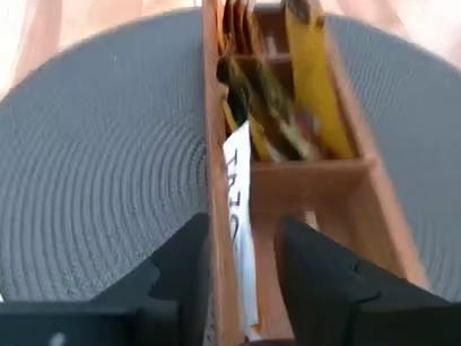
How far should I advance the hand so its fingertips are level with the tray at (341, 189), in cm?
about 7.1 cm
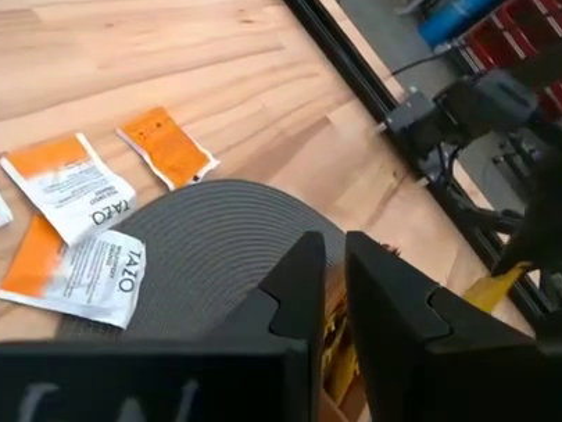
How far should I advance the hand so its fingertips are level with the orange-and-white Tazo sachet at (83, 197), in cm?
about 19.4 cm
